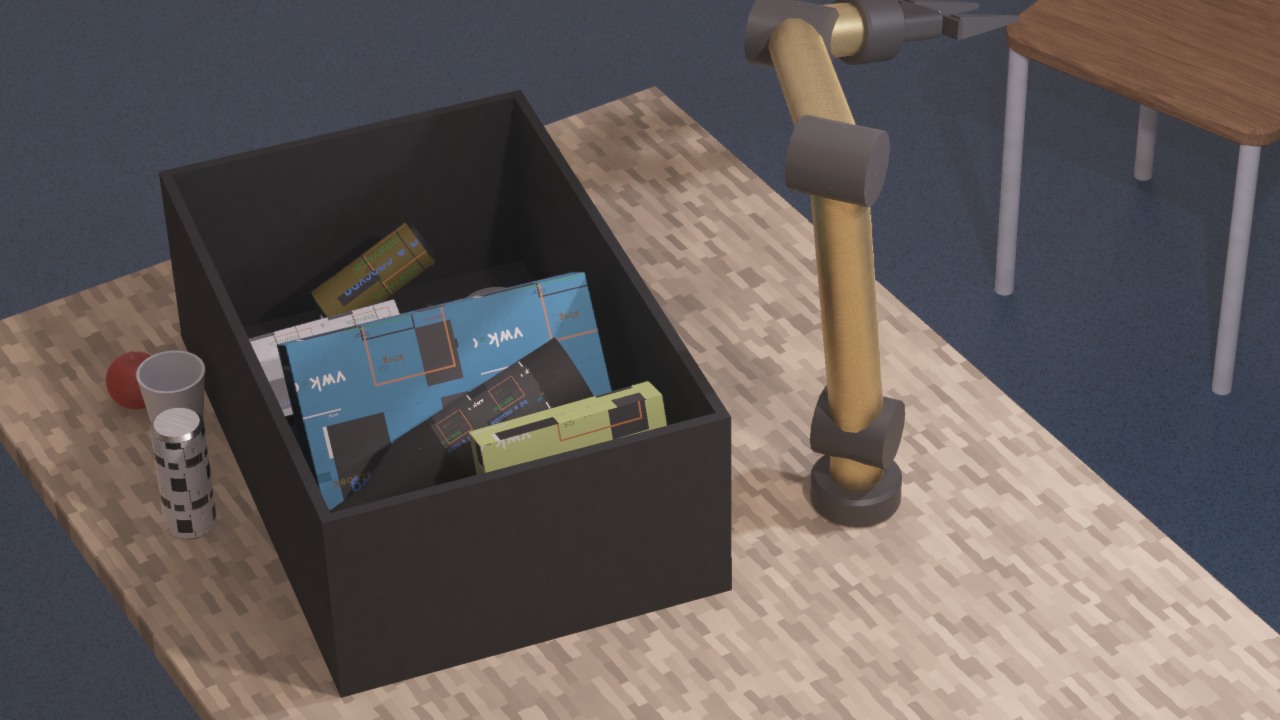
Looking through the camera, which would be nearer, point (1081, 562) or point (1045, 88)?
point (1081, 562)

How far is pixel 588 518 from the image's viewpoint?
3.019 meters

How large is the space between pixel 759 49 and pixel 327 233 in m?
0.560

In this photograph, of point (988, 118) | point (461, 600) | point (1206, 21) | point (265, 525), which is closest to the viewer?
point (461, 600)

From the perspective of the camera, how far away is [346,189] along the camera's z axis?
135.09 inches

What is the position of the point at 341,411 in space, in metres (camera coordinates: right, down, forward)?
(-0.295, 0.051, 3.163)

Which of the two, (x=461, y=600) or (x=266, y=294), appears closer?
(x=461, y=600)

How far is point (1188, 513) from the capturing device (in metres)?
4.406

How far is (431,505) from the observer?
2.938 metres

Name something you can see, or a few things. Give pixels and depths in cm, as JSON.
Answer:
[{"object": "bottle", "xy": [479, 408], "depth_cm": 311.6}]

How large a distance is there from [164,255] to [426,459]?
1908mm

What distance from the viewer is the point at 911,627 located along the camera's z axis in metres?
3.100

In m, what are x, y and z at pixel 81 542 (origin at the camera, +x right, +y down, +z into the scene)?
(-0.563, 0.184, 3.233)

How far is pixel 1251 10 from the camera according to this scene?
14.944 ft

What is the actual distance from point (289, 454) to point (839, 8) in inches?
28.42

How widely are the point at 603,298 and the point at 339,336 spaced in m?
0.294

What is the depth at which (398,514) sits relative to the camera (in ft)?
9.612

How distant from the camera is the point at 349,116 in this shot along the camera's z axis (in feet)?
17.098
